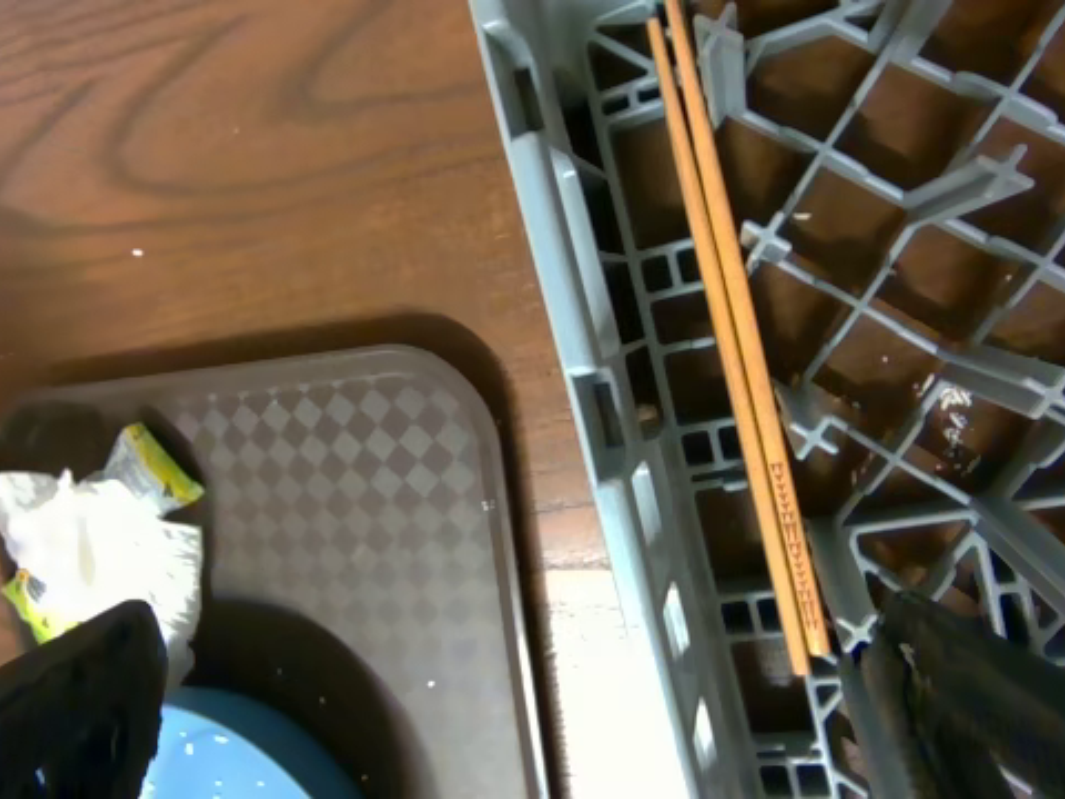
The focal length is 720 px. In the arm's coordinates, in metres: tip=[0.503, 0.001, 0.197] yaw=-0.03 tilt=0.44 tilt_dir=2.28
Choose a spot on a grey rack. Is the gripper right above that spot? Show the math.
Grey rack: at (959, 491)
Going straight down, the gripper lands at: (628, 481)
Error right in the picture ≈ 0.100 m
Error up in the picture ≈ -0.013 m
Picture right, in the arm's axes = (cos(yaw), sin(yaw)) = (cos(-0.03), sin(-0.03)) = (1.000, -0.030)
Picture up, in the arm's axes = (-sin(yaw), cos(yaw)) = (0.030, 1.000)
Move = error right × picture right + error up × picture up = 0.100 × (1.000, -0.030) + (-0.013) × (0.030, 1.000) = (0.100, -0.016) m
Target = tip + move = (0.503, 0.001) + (0.100, -0.016) = (0.603, -0.015) m
Length of the move = √(0.100² + (-0.016)²) = 0.101 m
Lined up (within 0.02 m)? 0.101 ≥ 0.02, so no
